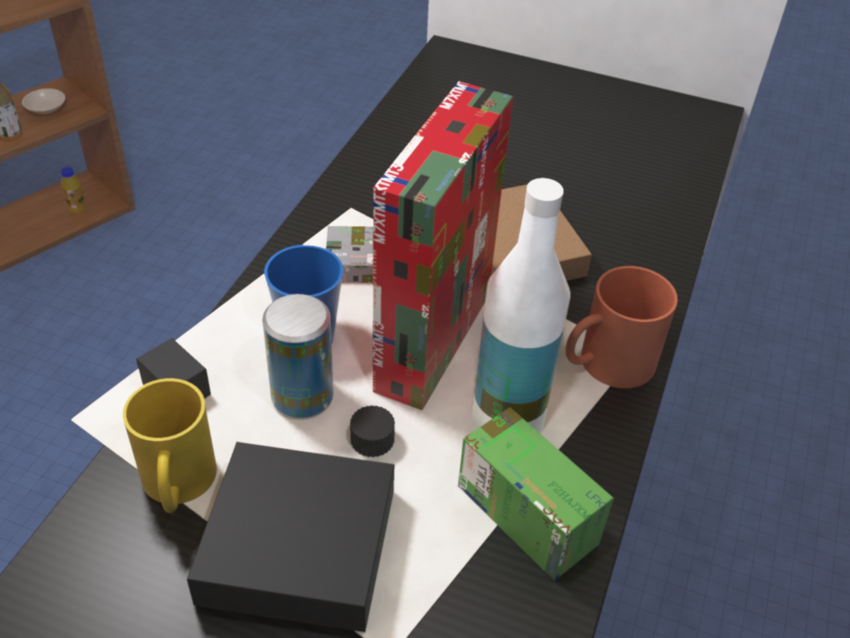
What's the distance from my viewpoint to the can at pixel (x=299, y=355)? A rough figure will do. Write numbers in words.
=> Nine hundred sixteen millimetres.
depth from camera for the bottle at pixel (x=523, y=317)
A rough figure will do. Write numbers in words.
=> Eight hundred forty millimetres.
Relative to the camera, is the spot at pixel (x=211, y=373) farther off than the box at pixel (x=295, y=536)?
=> Yes.
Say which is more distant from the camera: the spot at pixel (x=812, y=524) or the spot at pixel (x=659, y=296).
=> The spot at pixel (x=812, y=524).
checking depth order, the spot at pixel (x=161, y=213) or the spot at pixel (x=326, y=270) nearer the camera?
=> The spot at pixel (x=326, y=270).
